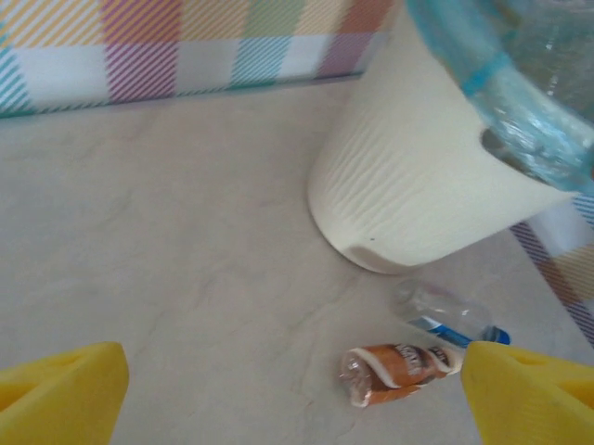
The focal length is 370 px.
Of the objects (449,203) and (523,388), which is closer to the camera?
(523,388)

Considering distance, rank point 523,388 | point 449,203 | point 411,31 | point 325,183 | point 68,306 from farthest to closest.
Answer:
point 325,183
point 68,306
point 449,203
point 411,31
point 523,388

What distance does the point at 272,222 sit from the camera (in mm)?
478

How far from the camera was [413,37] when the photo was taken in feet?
0.939

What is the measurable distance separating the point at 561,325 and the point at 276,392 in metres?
0.495

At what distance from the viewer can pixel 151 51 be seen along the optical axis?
449 mm

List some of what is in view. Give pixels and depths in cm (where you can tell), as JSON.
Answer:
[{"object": "bin", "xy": [418, 185], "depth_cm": 33.0}, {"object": "clear blue-labelled bottle", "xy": [445, 313]}, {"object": "crushed orange bottle", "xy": [399, 369], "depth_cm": 38.4}]

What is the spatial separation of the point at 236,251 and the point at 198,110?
21.8cm

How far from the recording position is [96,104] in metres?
0.477

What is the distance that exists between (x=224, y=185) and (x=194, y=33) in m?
0.195

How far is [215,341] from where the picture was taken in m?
0.389

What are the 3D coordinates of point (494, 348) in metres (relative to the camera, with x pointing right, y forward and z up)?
(0.047, 0.083, -0.029)

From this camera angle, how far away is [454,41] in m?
0.246

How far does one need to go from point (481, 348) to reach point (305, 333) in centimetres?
35.8

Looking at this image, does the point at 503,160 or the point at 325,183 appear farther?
the point at 325,183

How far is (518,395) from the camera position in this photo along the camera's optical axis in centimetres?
7.2

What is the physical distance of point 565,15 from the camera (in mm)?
384

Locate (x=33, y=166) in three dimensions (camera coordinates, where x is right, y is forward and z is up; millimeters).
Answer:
(-287, 402, 64)
